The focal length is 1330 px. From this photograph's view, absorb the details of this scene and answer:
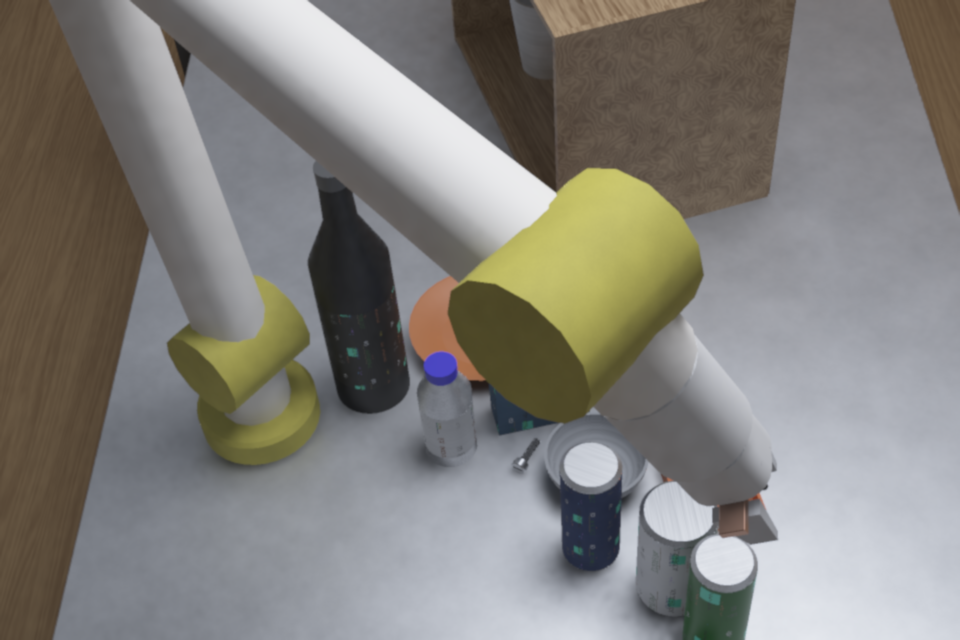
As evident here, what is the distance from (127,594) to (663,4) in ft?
2.45

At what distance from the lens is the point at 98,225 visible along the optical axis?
9.484 feet

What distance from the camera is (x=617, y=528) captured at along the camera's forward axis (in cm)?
117.0

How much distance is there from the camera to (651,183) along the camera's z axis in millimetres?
1435

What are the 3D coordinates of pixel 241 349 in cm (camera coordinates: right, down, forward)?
(-21.7, 2.7, 120.9)

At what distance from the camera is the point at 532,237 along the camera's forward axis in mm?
656

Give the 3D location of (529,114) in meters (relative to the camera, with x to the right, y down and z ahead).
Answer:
(0.060, -0.249, 1.616)

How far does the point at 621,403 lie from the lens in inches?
27.56

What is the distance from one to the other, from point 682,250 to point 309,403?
0.70m

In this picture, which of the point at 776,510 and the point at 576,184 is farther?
the point at 776,510

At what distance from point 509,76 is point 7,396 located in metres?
1.40

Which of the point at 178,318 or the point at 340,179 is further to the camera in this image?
the point at 178,318

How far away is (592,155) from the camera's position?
1.38m

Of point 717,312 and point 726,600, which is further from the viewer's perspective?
point 717,312

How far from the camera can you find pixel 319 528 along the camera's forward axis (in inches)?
49.38

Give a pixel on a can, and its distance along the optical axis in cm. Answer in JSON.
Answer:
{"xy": [668, 546], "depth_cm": 108.3}

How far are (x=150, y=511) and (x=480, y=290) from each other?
735 millimetres

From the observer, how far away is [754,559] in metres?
1.05
